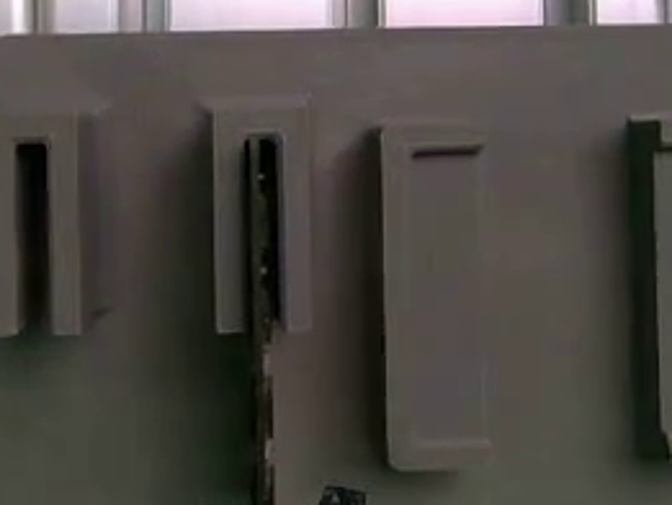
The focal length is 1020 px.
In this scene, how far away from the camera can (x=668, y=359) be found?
185 millimetres

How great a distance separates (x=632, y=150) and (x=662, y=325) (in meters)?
0.03

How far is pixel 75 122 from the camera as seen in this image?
0.15m

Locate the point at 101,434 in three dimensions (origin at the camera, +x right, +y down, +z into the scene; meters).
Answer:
(-0.042, 0.032, 0.184)

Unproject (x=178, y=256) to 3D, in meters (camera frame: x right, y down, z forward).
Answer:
(-0.028, 0.001, 0.182)

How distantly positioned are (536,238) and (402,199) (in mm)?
29

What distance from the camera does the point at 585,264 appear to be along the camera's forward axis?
0.19 m

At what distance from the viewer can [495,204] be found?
18.8 cm

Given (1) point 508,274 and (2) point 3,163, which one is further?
(1) point 508,274

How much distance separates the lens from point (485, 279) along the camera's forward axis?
0.18 meters

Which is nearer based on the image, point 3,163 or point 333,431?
point 3,163

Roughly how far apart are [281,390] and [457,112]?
5.9 cm

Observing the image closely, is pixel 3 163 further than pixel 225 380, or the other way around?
pixel 225 380

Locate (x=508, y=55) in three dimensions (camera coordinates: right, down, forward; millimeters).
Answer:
(31, -35, 185)

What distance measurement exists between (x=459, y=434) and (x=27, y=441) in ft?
0.25

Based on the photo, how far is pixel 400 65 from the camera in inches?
7.20

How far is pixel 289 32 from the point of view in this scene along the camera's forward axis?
0.590ft

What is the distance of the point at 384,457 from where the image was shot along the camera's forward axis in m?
0.19

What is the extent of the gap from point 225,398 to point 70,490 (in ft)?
0.11

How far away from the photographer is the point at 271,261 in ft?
0.54

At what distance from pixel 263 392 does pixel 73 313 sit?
1.31 inches
